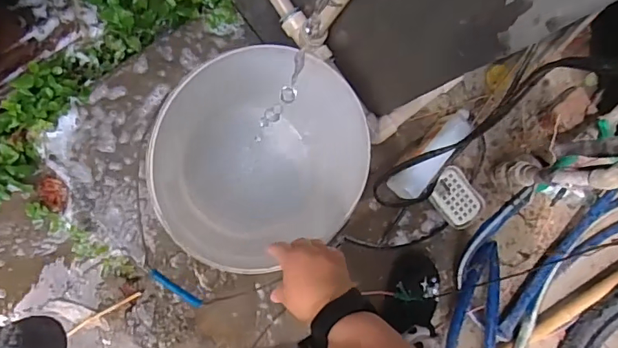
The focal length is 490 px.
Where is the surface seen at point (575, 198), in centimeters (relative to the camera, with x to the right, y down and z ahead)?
(61.6, 5.6, 113.5)

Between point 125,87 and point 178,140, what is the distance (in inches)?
5.83

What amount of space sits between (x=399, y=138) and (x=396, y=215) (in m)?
0.171

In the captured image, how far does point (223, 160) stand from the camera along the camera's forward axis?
0.993 m

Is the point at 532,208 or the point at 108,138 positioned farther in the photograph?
the point at 532,208

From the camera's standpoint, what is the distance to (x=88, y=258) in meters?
1.002

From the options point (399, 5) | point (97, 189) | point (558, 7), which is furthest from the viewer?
point (97, 189)

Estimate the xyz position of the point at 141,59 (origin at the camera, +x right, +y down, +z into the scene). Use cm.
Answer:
(-33.5, -22.9, 98.3)

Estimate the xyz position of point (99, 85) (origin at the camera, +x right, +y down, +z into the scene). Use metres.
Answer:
(-0.411, -0.173, 0.962)

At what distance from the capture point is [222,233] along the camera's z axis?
0.926 metres

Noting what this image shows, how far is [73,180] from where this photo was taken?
37.04 inches

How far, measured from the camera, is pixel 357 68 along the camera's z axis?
0.764 metres

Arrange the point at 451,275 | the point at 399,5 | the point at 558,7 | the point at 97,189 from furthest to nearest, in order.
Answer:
the point at 451,275
the point at 97,189
the point at 399,5
the point at 558,7

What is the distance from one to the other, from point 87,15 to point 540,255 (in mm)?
1115

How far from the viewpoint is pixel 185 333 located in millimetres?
985

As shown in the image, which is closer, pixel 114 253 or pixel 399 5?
pixel 399 5

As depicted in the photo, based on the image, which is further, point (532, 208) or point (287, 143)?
point (532, 208)

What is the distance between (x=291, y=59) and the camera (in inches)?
26.81

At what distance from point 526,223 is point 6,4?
4.045ft

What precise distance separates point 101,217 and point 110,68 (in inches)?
11.67

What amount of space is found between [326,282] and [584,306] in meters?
0.905

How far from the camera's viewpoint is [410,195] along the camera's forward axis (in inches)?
39.70

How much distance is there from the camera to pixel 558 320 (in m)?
1.117
